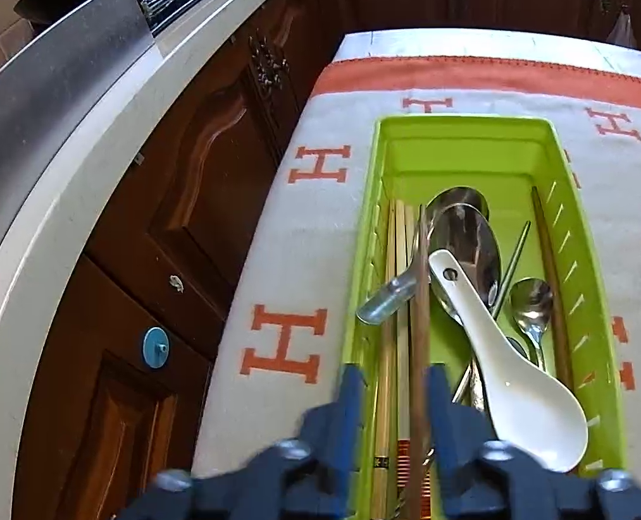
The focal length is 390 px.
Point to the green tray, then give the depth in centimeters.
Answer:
[574,256], 17.2 centimeters

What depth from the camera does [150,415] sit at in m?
0.319

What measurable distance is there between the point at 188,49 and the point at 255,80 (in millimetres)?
204

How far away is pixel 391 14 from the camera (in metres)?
0.788

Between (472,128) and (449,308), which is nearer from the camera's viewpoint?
(449,308)

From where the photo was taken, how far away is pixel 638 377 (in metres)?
0.150

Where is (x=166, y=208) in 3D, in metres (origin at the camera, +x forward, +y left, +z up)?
(0.357, 0.151, 0.050)

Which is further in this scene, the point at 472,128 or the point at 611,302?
the point at 472,128

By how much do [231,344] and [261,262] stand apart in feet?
0.196

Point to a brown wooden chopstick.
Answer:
[422, 319]

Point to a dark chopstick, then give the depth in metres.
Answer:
(550, 281), 0.193 metres

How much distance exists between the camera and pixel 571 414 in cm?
13.7

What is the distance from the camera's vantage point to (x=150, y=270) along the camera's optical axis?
328mm

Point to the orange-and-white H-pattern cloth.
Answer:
[289, 256]

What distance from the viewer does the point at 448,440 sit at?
77 millimetres

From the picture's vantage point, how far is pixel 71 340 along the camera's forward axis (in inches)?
9.21

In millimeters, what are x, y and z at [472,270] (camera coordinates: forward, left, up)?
(188, -77, -5)

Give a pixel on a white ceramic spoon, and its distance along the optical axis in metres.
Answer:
[510,369], 0.161 metres

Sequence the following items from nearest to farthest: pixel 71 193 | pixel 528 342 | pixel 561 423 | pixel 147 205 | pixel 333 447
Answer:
1. pixel 333 447
2. pixel 561 423
3. pixel 528 342
4. pixel 71 193
5. pixel 147 205

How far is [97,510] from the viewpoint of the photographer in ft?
0.721

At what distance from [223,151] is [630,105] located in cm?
46.2

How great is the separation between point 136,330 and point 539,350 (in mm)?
301
